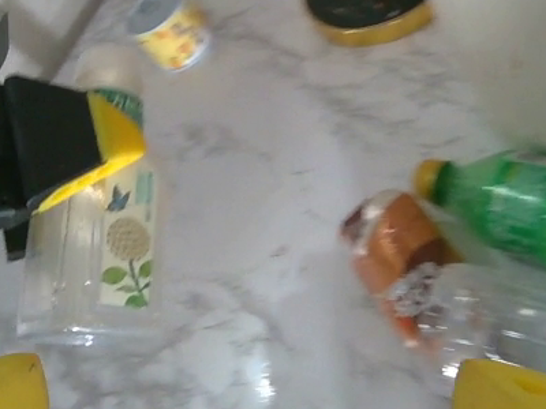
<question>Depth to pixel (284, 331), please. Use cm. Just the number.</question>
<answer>39.3</answer>
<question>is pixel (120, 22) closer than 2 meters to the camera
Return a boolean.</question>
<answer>True</answer>
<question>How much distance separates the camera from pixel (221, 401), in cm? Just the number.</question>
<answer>39.1</answer>
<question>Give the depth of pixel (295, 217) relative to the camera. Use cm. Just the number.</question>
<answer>43.5</answer>
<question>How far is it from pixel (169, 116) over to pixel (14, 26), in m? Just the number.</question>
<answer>0.354</answer>
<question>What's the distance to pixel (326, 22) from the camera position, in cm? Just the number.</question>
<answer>49.4</answer>
